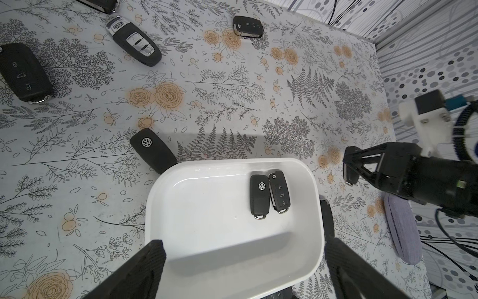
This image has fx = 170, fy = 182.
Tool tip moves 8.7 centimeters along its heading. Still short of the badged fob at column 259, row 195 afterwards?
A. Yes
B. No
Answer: A. Yes
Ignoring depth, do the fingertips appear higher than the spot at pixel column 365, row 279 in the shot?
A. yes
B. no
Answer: A. yes
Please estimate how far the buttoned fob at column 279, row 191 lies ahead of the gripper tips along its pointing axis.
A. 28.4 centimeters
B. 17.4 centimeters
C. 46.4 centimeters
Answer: B. 17.4 centimeters
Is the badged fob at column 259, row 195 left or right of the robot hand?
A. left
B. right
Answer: B. right
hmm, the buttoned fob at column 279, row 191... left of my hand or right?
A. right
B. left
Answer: A. right
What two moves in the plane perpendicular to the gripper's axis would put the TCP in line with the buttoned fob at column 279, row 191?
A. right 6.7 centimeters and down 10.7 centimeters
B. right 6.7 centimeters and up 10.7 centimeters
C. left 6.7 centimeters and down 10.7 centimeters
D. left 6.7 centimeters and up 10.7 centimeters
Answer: A. right 6.7 centimeters and down 10.7 centimeters
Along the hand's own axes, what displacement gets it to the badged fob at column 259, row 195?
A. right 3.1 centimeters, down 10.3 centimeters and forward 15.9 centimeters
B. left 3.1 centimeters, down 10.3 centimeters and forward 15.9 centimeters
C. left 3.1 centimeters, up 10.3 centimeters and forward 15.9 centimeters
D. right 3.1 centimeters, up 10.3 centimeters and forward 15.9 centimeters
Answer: A. right 3.1 centimeters, down 10.3 centimeters and forward 15.9 centimeters
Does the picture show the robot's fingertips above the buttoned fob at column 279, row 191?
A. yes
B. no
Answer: B. no
